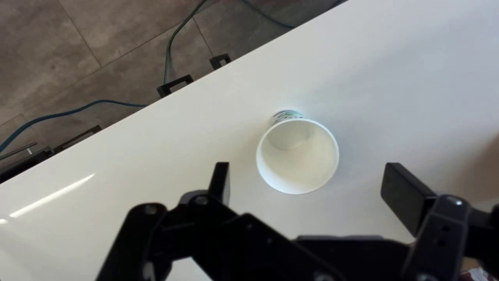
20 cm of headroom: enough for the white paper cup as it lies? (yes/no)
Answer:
yes
